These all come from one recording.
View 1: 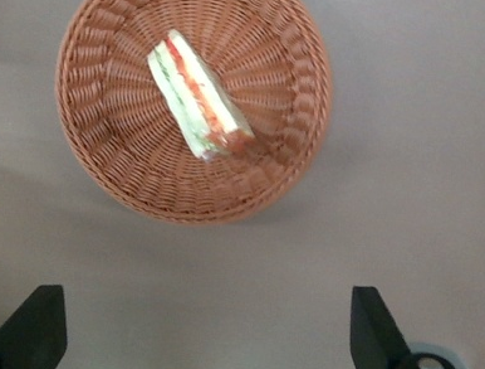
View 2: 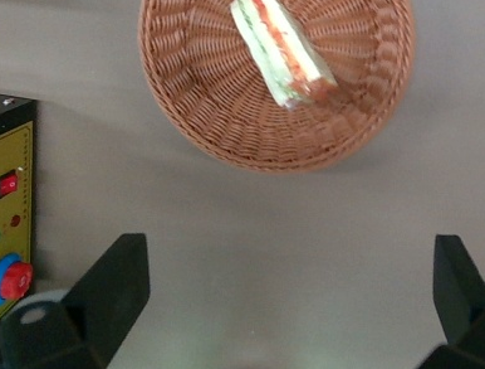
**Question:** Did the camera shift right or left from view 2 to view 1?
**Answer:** Right

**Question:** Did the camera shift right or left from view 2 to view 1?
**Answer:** Right

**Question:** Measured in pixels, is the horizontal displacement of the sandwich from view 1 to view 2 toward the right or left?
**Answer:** Right

